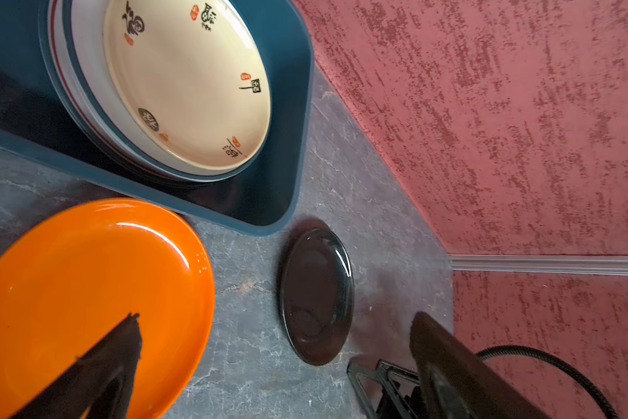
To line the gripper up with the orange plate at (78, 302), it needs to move 12.8 cm to the left.
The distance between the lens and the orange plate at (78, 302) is 18.1 cm.
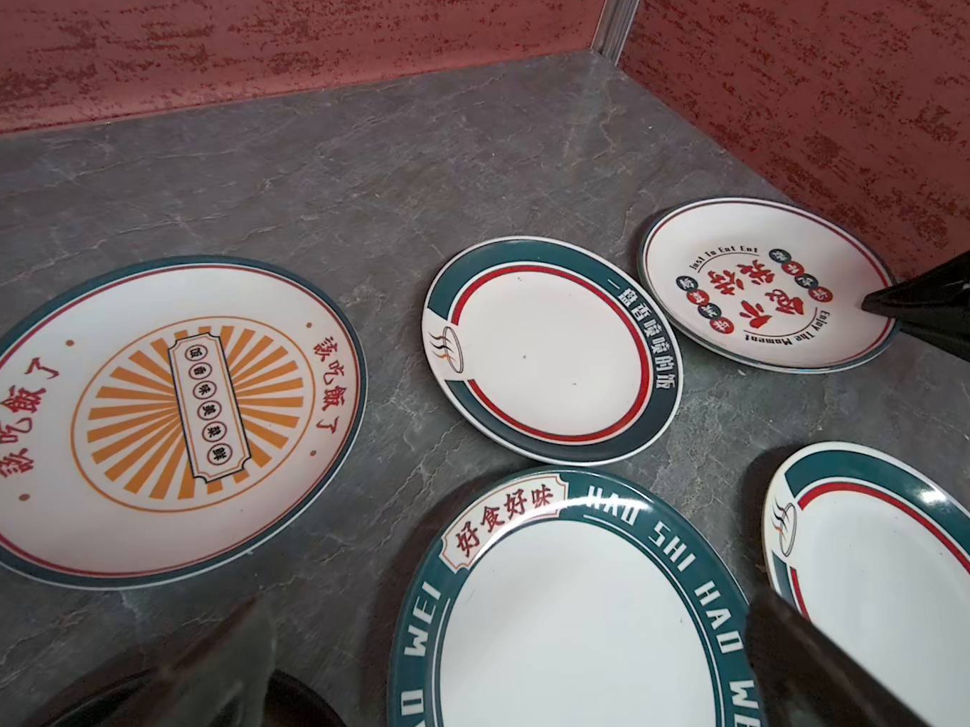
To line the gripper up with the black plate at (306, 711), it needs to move 7.8 cm to the left.
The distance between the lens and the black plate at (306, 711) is 18.6 cm.
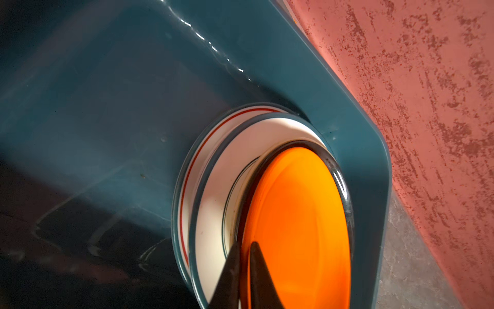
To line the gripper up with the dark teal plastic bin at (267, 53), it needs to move 2.4 cm to the right.
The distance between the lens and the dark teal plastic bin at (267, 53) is 17.0 cm.
